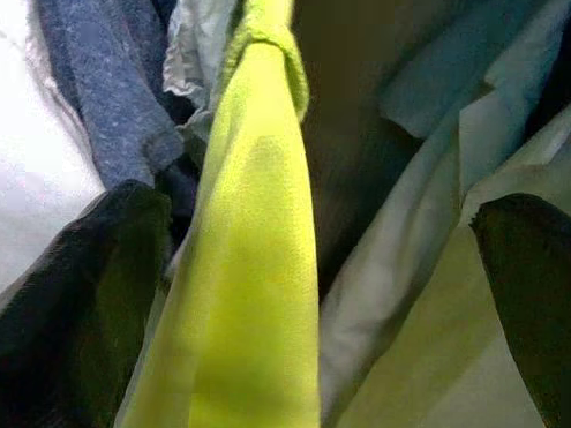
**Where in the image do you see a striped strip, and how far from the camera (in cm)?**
no striped strip in view

**Where in the image can you see the yellow-green fabric strip?**
(250, 261)

